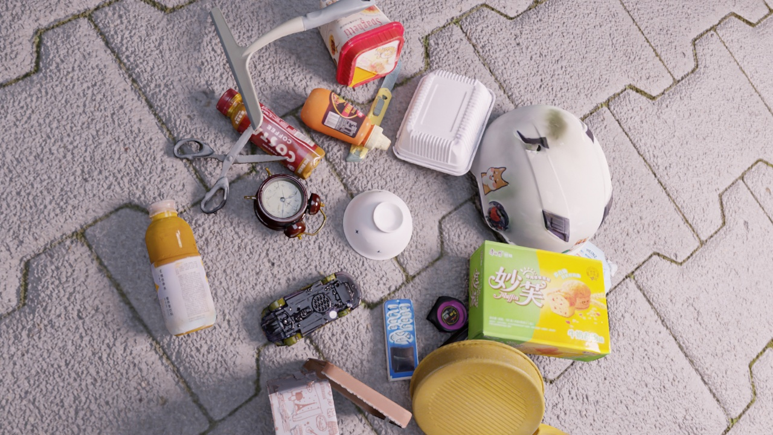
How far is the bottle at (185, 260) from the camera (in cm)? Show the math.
Edges: (159, 200), (195, 331)
Real span across the line of sight ≈ 19.0 cm
Span in the image = √((195 − 159)² + (331 − 200)²) = 136 px
Focal length ≈ 550 px
Depth = focal length × real span / span in the image = 550 × 19.0 / 136 = 76.8 cm
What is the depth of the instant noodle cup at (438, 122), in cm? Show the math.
Edges: (462, 75), (427, 167)
Real span across the line of sight ≈ 16.4 cm
Span in the image = √((462 − 427)² + (167 − 75)²) = 98 px
Depth = focal length × real span / span in the image = 550 × 16.4 / 98 = 92.0 cm
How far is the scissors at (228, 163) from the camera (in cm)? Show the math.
Edges: (206, 213), (282, 156)
Real span across the line of sight ≈ 14.1 cm
Span in the image = √((282 − 206)² + (213 − 156)²) = 95 px
Depth = focal length × real span / span in the image = 550 × 14.1 / 95 = 81.6 cm
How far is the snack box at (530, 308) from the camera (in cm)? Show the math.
Edges: (469, 300), (606, 300)
Real span across the line of sight ≈ 21.9 cm
Span in the image = 606 − 469 = 137 px
Depth = focal length × real span / span in the image = 550 × 21.9 / 137 = 87.9 cm
